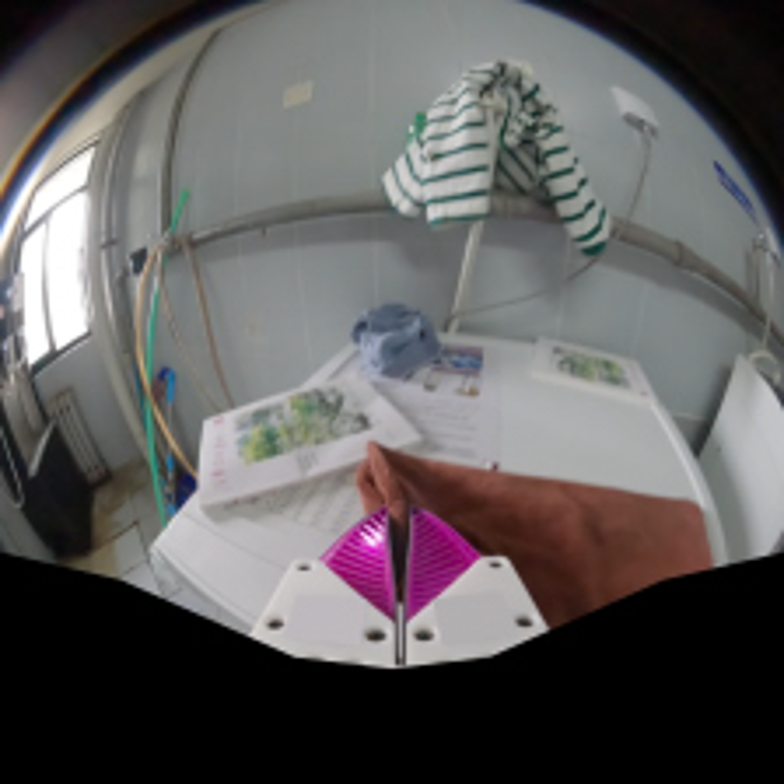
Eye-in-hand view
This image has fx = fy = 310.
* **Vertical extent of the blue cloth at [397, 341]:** 56 mm
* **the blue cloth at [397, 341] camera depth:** 485 mm
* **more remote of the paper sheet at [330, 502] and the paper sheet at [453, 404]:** the paper sheet at [453, 404]
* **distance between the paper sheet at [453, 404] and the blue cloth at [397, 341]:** 150 mm
